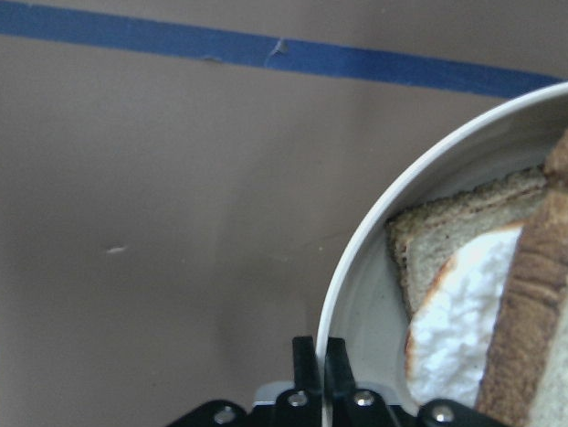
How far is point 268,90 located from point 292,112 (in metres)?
0.011

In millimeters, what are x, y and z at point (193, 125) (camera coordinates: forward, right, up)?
(142, -30, 29)

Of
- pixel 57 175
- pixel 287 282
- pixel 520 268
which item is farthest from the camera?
pixel 287 282

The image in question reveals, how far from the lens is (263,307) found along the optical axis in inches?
6.52

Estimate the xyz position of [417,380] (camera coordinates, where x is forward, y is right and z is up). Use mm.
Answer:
(150, 47, -59)

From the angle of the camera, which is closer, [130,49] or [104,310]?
[130,49]

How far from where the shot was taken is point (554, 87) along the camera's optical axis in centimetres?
14.0

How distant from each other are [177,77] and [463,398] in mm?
147

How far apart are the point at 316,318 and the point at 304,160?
64 millimetres

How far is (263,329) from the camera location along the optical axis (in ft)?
0.553

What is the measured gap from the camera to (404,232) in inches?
5.47

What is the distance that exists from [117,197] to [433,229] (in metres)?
0.107

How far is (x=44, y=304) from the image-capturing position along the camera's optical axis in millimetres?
155

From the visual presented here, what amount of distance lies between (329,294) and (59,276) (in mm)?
97

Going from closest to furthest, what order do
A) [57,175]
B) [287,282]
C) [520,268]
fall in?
1. [520,268]
2. [57,175]
3. [287,282]

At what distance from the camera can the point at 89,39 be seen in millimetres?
130

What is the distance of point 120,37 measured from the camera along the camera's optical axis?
0.430 ft

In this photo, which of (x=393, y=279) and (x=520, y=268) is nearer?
(x=520, y=268)

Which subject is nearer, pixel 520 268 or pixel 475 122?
pixel 520 268

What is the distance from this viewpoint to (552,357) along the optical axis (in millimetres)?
114

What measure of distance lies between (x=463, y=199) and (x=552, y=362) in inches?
2.12

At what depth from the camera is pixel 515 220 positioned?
0.457 ft

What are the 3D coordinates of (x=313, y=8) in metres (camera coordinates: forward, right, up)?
(0.134, 0.009, 0.065)
